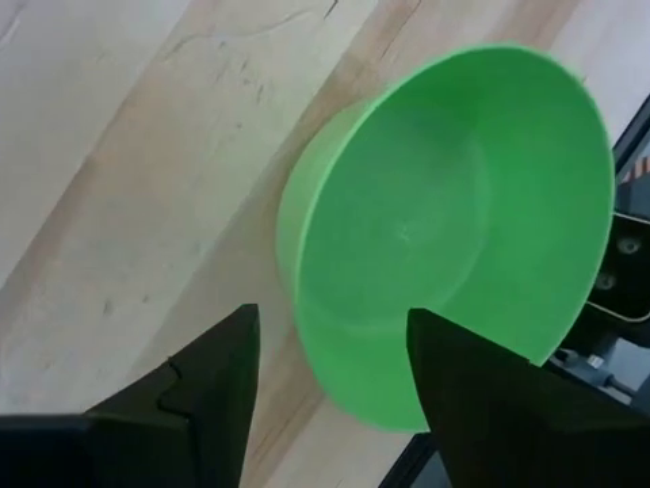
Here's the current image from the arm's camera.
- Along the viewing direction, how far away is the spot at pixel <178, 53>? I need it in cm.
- Approx. 12.2 cm
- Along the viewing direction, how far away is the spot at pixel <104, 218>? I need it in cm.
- Approx. 12.7 cm
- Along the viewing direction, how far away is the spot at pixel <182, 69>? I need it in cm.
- Approx. 12.4 cm
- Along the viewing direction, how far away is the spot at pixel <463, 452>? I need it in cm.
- Approx. 8.0 cm
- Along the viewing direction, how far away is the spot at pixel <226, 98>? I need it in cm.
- Approx. 13.2 cm
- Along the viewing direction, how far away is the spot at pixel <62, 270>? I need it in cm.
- Approx. 12.6 cm
